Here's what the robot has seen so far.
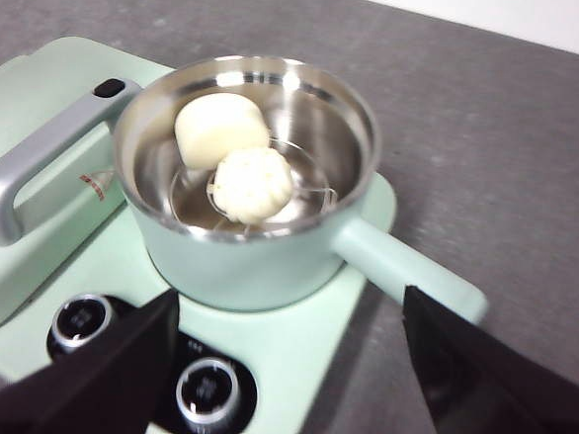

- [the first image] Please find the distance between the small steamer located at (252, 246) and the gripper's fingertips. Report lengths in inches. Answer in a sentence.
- From the fingertips, the distance to the small steamer located at (252, 246) comes to 4.2 in.
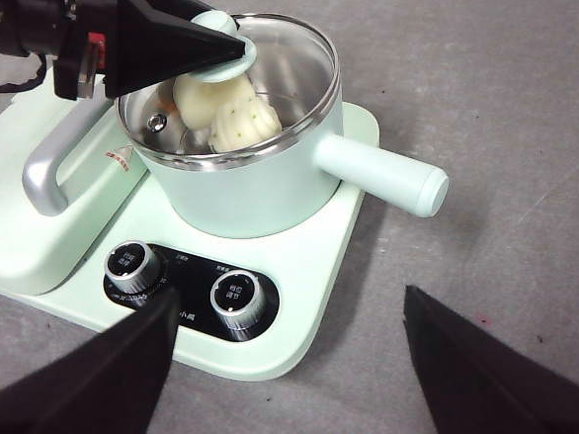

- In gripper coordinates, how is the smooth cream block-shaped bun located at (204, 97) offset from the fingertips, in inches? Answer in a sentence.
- To bring the fingertips to the smooth cream block-shaped bun located at (204, 97), the gripper must move 2.6 in left, 0.7 in up and 9.7 in forward.
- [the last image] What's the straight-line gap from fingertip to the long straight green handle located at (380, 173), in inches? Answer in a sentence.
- Measured at the fingertips, my distance to the long straight green handle located at (380, 173) is 6.7 in.
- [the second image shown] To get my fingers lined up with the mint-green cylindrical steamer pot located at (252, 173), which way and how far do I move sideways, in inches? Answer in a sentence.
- Relative to the jaws, the side-to-side position of the mint-green cylindrical steamer pot located at (252, 173) is 1.0 in left.
